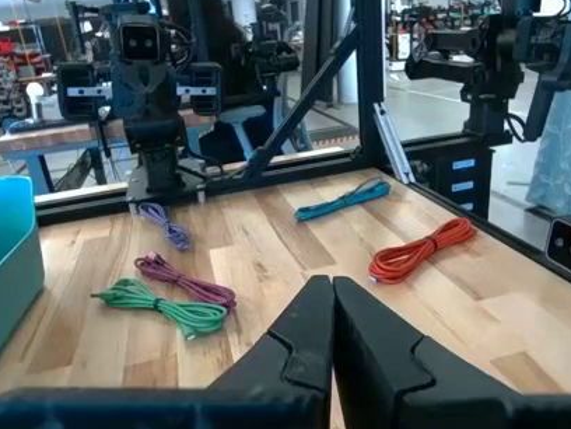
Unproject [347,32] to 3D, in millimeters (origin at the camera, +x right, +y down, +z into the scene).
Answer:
(103, -298, 750)

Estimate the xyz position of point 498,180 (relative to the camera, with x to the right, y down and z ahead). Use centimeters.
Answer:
(161.0, -25.7, 338.7)

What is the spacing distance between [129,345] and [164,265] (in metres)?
0.132

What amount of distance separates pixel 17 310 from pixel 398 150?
1.928ft

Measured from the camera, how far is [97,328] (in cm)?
43.3

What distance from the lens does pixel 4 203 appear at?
519 mm

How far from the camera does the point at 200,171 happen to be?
783 millimetres

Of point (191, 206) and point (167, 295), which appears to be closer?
point (167, 295)

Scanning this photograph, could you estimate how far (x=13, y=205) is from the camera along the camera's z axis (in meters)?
0.515

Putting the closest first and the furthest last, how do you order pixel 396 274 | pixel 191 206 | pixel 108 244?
pixel 396 274 → pixel 108 244 → pixel 191 206

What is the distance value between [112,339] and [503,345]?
33.5cm

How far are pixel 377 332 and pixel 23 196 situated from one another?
534 millimetres

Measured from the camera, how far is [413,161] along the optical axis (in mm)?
849

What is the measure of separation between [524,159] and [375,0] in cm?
327.0

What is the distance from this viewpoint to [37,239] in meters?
0.497

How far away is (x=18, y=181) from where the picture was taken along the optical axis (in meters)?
0.510

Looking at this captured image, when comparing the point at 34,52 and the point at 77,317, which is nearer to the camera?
the point at 77,317

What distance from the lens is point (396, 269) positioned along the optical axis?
1.471ft

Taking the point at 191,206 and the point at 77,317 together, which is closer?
the point at 77,317

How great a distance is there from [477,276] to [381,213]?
199 mm

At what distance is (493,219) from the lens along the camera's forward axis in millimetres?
2839

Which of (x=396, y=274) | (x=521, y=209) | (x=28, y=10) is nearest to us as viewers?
(x=396, y=274)

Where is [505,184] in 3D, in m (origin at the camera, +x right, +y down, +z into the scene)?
(1.634, -0.222, 3.326)
